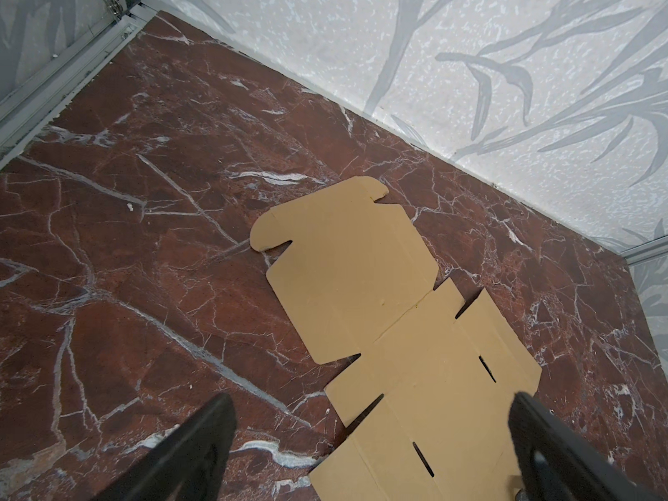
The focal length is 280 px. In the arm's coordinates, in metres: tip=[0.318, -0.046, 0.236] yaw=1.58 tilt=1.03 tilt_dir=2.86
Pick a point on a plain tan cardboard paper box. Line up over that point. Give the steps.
Plain tan cardboard paper box: at (352, 275)
Spot straight below the gripper: (269, 414)
Error right in the picture ≈ 0.081 m
Error up in the picture ≈ 0.150 m
Picture right, in the arm's axes = (cos(yaw), sin(yaw)) = (cos(1.58), sin(1.58)) = (-0.009, 1.000)
Picture up, in the arm's axes = (-sin(yaw), cos(yaw)) = (-1.000, -0.009)
Move = error right × picture right + error up × picture up = 0.081 × (-0.009, 1.000) + 0.150 × (-1.000, -0.009) = (-0.151, 0.080) m
New position = tip + move = (0.318, -0.046) + (-0.151, 0.080) = (0.167, 0.034) m
Length of the move = √((-0.151)² + 0.080²) = 0.171 m
Lined up before moving (within 0.02 m)? 0.171 ≥ 0.02, so no
